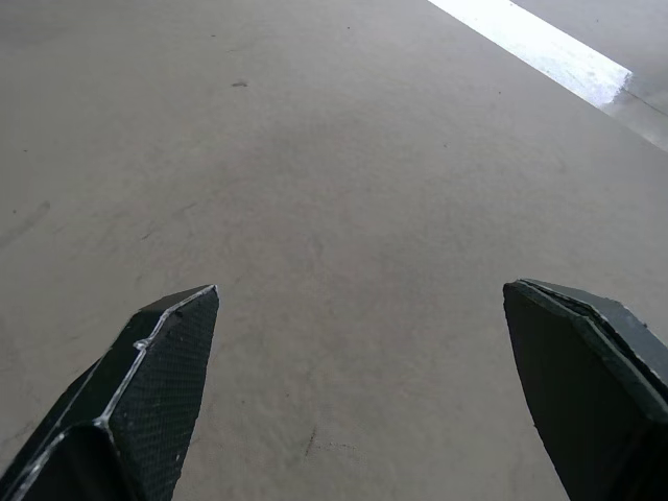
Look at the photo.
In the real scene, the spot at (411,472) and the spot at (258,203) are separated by 0.124 m, point to point.
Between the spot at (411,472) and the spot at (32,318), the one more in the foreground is the spot at (411,472).
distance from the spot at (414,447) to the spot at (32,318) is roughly 0.148 m
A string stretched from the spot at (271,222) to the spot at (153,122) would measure 0.091 m.
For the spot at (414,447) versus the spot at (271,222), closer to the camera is the spot at (414,447).
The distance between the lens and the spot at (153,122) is 0.212 m.
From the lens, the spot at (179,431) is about 0.075 m away.
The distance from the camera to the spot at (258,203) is 0.188 m.
